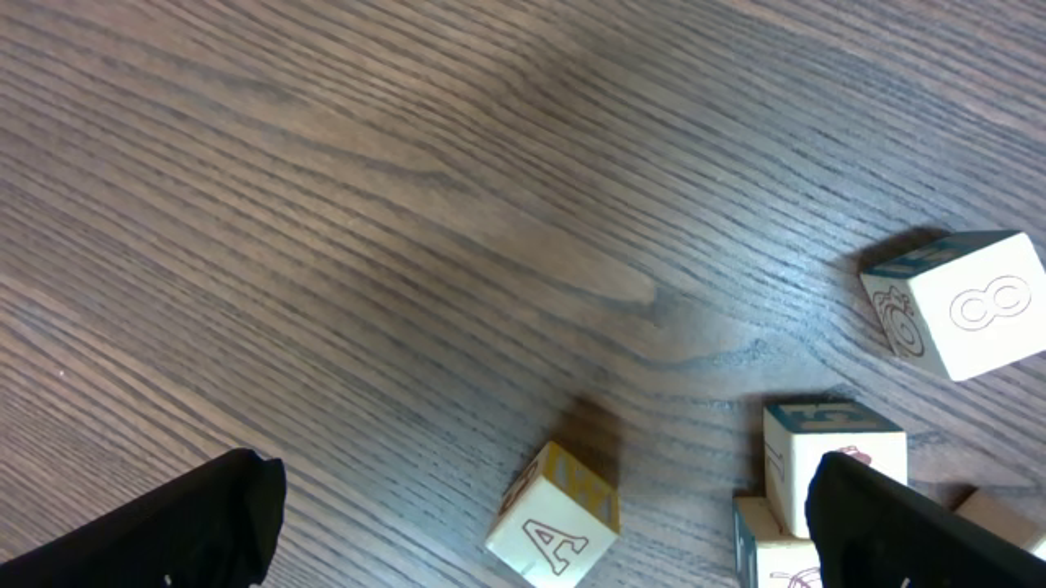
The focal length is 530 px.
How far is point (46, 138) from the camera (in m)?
0.211
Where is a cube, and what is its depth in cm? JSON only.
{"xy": [956, 294], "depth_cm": 13.7}
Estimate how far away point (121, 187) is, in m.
0.208
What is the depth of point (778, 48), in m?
0.167
